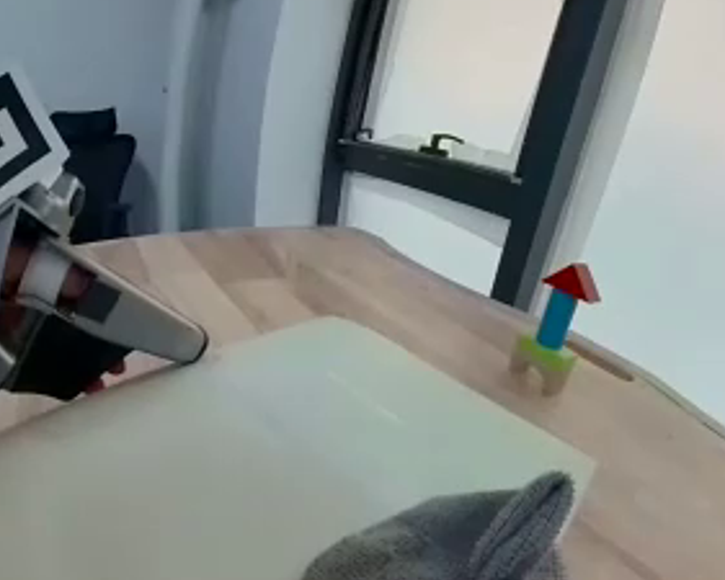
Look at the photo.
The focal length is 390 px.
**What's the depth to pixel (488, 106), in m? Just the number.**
1.042

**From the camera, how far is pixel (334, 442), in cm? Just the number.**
19.1

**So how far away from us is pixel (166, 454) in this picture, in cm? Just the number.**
17.8

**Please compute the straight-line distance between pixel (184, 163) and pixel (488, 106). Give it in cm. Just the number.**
143.4

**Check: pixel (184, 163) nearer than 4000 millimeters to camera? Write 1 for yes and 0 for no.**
1

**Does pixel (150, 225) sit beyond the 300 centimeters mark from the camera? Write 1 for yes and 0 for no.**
0

